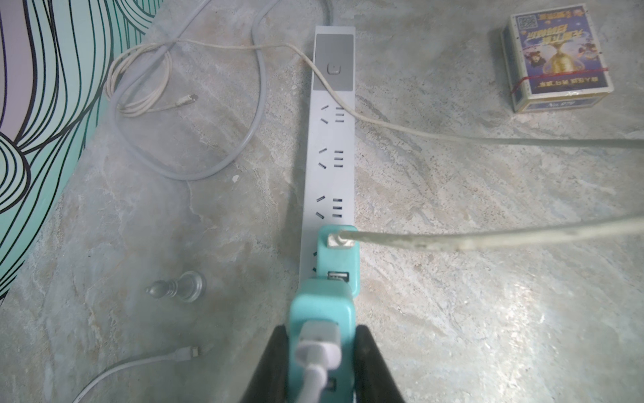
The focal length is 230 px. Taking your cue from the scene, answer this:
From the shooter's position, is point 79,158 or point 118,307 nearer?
point 118,307

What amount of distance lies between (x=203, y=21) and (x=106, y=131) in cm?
20.2

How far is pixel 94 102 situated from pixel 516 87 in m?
0.525

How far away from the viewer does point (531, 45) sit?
20.4 centimetres

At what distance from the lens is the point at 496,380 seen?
0.168 m

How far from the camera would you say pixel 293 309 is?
0.266ft

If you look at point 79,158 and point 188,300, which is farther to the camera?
point 79,158

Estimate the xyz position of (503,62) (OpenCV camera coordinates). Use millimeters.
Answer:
(185, -133, 224)

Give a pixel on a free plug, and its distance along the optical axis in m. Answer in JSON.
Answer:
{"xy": [188, 99], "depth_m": 0.291}

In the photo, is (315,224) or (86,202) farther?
(86,202)

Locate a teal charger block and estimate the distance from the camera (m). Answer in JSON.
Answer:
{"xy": [320, 314], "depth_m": 0.079}

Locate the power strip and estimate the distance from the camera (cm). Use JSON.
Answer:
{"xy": [331, 156], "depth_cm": 20.3}

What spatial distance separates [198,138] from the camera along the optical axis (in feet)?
0.923

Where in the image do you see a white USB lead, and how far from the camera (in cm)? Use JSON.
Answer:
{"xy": [316, 353], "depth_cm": 6.9}

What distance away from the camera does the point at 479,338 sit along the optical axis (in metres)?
0.176

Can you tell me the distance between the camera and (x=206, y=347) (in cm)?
21.8

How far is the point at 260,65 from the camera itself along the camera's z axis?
279 millimetres

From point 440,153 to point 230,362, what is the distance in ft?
0.884

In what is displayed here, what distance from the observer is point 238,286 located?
0.225 m

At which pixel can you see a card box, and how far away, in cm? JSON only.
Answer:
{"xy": [557, 59], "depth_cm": 19.6}

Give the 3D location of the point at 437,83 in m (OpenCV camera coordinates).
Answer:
(0.123, -0.118, 0.233)

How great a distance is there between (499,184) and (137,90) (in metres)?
0.457

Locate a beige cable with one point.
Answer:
(453, 241)
